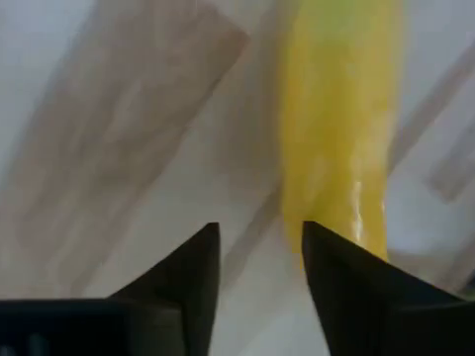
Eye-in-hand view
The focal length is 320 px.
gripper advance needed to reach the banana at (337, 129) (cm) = 2.2
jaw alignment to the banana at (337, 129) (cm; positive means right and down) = +2.9, -3.3
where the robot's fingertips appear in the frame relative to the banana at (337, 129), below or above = below
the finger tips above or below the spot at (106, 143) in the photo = below
